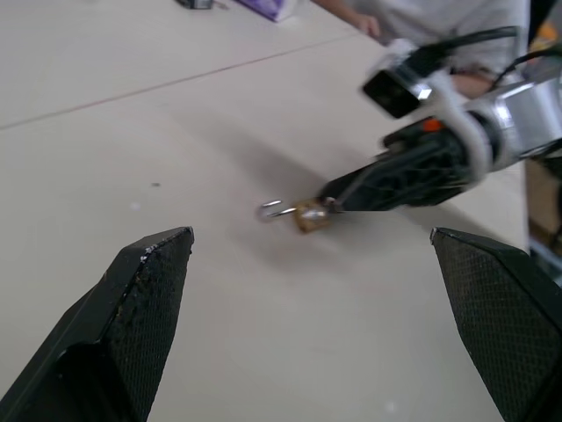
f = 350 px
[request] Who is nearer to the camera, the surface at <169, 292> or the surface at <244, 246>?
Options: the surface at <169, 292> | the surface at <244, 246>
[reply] the surface at <169, 292>
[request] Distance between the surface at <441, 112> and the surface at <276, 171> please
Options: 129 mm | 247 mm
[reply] 129 mm
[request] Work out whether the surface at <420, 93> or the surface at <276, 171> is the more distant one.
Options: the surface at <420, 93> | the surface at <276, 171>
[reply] the surface at <276, 171>
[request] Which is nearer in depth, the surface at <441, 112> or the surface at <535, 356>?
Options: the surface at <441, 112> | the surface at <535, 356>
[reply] the surface at <535, 356>
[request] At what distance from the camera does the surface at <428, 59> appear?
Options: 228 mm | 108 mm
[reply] 228 mm
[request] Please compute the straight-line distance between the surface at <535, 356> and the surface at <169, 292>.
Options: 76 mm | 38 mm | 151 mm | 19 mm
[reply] 76 mm
